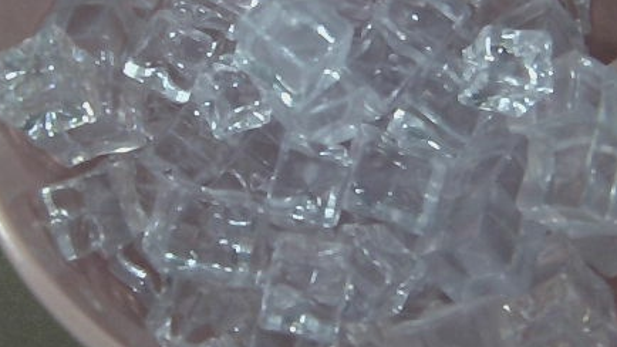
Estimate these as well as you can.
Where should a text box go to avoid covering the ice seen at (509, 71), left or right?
left

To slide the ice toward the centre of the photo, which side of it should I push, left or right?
right

